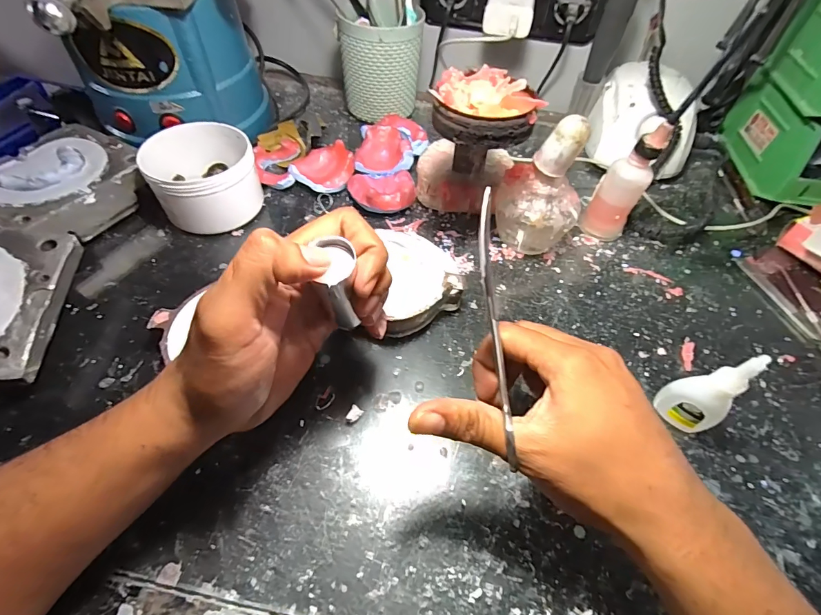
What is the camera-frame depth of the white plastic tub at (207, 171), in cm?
37.5
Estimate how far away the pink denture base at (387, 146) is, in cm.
44.1
